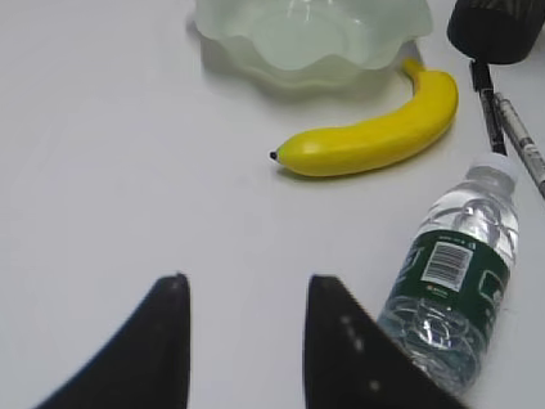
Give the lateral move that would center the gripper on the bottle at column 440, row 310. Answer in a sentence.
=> The lateral shift required before the jaws line up with the bottle at column 440, row 310 is 10.6 centimetres to the right.
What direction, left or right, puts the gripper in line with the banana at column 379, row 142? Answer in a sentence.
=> To reach the banana at column 379, row 142, the hand has to go right.
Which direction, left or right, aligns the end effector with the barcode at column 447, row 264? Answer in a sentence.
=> In this image, the barcode at column 447, row 264 sits on the gripper's right.
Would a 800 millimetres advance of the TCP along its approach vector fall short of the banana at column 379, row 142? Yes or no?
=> no
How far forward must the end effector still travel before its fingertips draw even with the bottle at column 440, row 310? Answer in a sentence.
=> Looking down the gripper's axis, the fingertips are behind the bottle at column 440, row 310 by 18.5 centimetres.
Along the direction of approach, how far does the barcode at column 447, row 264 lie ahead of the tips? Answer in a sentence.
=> The forward distance from the fingertips along the approach axis to the barcode at column 447, row 264 is 21.3 centimetres.
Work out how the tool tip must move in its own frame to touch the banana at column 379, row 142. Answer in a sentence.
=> In the gripper's own frame, the offset from the fingertips to the banana at column 379, row 142 is 10.2 centimetres to the right, 8.3 centimetres down and 33.3 centimetres forward.
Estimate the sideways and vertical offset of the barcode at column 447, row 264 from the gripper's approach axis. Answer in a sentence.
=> In the end effector's frame, pointing the fingers straight at the barcode at column 447, row 264 calls for a shift of 11.7 centimetres to the right and 11.2 centimetres down.
